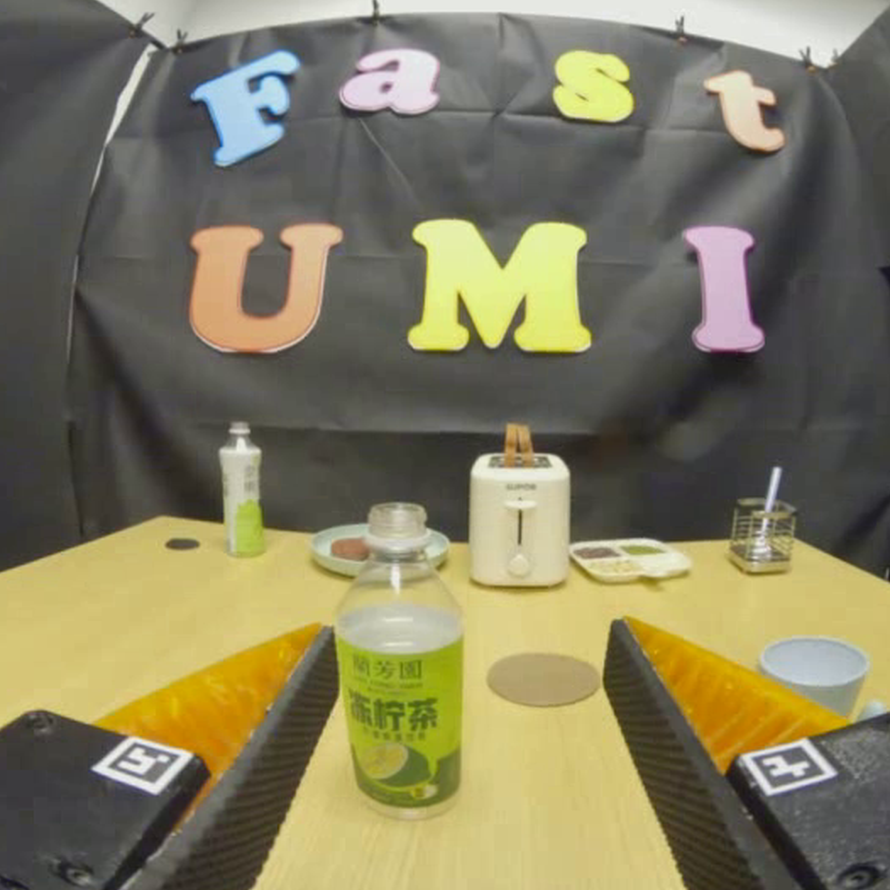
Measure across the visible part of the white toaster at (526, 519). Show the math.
True size ≈ 12.1 cm
Opposite edges: (469, 519), (569, 519)
Size in the image = 569 - 469 = 100 px
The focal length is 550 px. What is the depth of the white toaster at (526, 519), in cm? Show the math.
Distance from the camera = focal length * true size / size in the image = 550 * 12.1 / 100 = 66.5 cm
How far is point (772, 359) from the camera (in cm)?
99.8
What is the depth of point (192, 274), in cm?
92.8
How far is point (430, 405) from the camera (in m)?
0.972
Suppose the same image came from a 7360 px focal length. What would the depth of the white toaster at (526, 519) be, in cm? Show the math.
Distance from the camera = focal length * true size / size in the image = 7360 * 12.1 / 100 = 890.6 cm
